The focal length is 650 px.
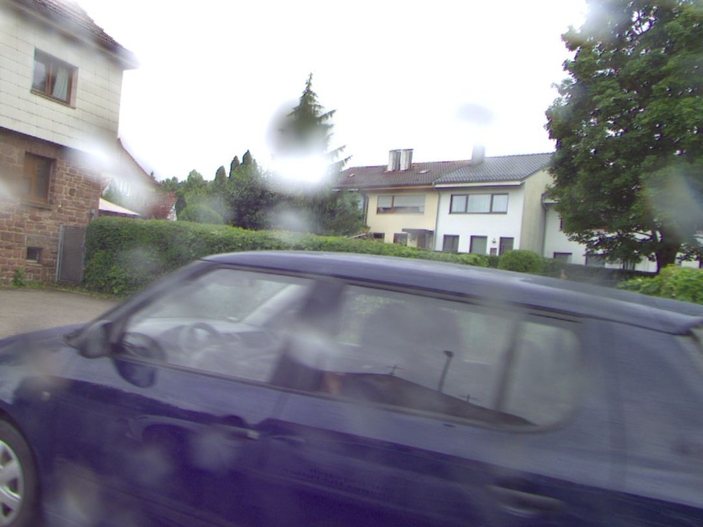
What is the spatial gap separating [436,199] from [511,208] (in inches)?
211

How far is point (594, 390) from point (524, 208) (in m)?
41.7

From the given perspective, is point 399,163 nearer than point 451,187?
No

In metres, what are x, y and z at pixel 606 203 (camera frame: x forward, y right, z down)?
(26.36, 9.48, -2.19)

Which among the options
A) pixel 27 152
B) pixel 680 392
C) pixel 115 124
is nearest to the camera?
pixel 680 392

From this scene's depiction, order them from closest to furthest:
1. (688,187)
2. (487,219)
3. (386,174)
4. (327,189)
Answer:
(688,187)
(327,189)
(487,219)
(386,174)

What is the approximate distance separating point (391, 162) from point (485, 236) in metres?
12.2

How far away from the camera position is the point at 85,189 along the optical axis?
17844mm

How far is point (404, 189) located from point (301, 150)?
739 inches

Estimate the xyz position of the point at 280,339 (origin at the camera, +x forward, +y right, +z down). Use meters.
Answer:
(3.63, -0.40, 0.41)

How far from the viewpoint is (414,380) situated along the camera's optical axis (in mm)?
2798

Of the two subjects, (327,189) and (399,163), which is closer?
(327,189)

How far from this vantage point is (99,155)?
17.9 meters

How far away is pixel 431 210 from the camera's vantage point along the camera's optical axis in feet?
152

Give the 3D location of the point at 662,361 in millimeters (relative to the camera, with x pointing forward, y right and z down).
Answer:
(1919, 839, 261)

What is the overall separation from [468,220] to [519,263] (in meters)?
21.2

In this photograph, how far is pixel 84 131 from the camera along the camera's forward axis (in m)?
17.3

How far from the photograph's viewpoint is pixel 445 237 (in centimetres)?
4545

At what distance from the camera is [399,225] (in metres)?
47.6

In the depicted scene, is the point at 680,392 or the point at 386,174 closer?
the point at 680,392

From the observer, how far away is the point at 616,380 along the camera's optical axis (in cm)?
191

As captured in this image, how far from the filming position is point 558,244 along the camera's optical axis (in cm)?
4428

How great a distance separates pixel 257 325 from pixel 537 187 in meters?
41.7
